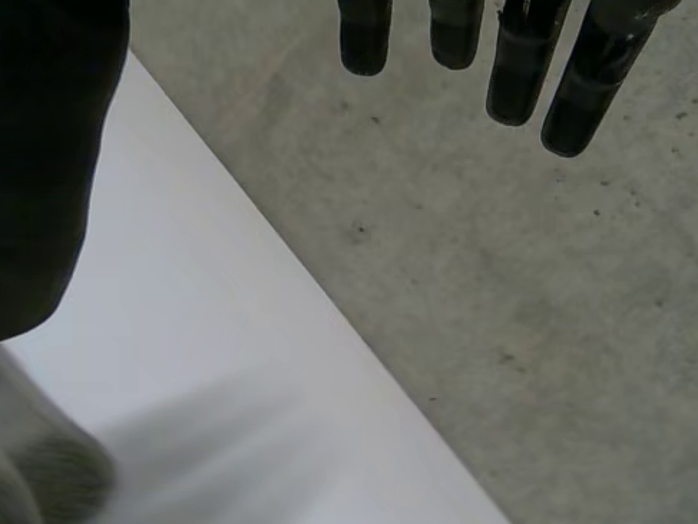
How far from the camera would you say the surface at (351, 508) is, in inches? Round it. 17
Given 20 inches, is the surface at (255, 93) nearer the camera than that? No
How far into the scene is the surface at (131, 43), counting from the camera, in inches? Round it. 28
